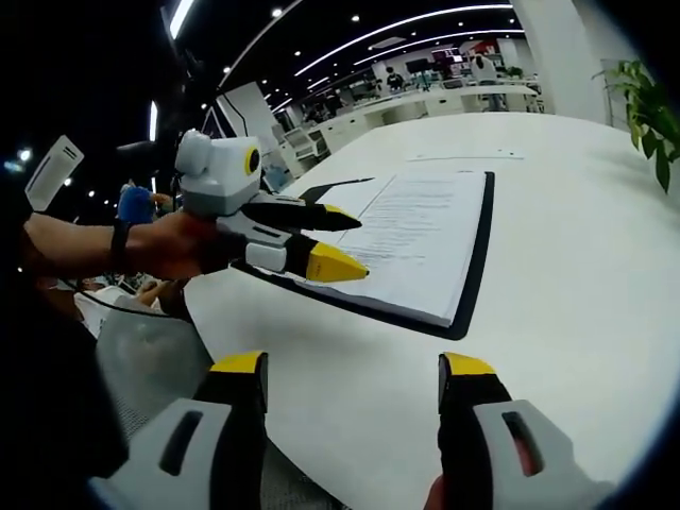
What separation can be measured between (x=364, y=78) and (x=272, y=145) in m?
2.942

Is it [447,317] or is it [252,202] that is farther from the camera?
[252,202]

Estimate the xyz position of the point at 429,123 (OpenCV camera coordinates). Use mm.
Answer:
(335, -562, 759)

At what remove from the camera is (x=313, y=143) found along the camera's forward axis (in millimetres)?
2953

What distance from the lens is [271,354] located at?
9.16 inches

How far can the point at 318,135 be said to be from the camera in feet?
9.817

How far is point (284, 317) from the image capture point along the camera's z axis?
272 mm

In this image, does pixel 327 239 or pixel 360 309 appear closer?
pixel 360 309

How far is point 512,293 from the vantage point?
167mm

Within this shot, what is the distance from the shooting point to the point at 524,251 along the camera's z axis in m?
0.190

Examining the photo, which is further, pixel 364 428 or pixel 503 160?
pixel 503 160

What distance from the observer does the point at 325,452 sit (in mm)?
131

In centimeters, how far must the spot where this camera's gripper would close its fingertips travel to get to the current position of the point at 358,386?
6.4

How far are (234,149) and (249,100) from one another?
5130 millimetres

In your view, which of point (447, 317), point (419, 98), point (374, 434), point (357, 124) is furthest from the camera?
point (357, 124)

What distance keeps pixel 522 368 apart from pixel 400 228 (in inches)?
8.76

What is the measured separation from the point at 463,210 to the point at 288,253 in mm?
228

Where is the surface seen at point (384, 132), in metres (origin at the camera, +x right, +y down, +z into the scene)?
(0.163, -0.586, 0.902)

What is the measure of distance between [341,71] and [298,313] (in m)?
6.075

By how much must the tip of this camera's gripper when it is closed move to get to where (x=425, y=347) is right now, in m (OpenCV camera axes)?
(0.061, 0.013, 0.047)

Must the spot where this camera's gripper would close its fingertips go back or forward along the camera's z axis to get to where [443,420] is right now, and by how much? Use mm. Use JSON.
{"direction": "back", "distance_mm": 55}

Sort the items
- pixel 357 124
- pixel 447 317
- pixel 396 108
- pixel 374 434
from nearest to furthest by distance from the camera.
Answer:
pixel 374 434, pixel 447 317, pixel 357 124, pixel 396 108

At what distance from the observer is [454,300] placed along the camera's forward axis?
0.182m

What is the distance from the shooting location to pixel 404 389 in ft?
0.501

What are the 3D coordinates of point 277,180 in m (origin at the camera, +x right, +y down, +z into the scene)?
(-1.264, -1.436, 3.711)

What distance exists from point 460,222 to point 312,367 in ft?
0.773

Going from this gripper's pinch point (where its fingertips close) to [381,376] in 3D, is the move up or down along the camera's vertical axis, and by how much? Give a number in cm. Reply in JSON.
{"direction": "down", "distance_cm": 3.6}
